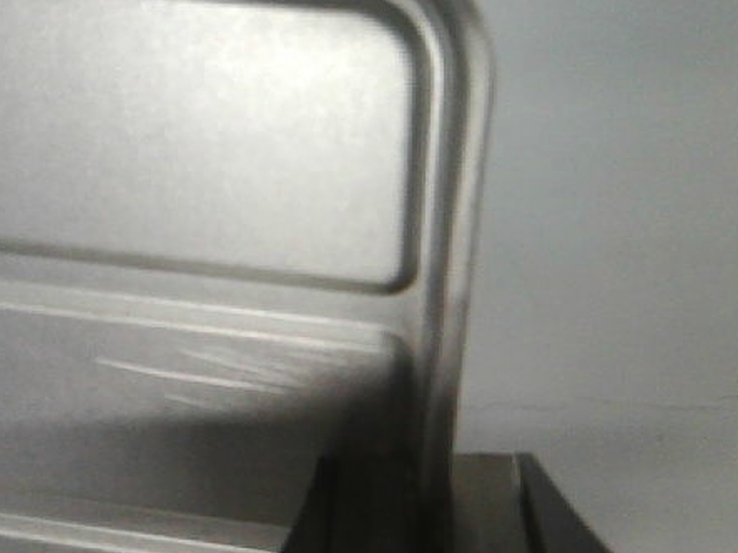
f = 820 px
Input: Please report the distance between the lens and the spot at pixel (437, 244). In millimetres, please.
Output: 104 mm or so.
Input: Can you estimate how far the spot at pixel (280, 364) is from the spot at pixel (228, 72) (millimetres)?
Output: Roughly 39 mm in a straight line.
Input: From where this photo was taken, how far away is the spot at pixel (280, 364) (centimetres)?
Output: I'd say 11.3 cm.
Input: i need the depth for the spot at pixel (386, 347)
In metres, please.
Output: The depth is 0.110 m.
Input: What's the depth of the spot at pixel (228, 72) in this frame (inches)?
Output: 4.0 in, roughly.
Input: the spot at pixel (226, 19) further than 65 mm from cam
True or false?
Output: true
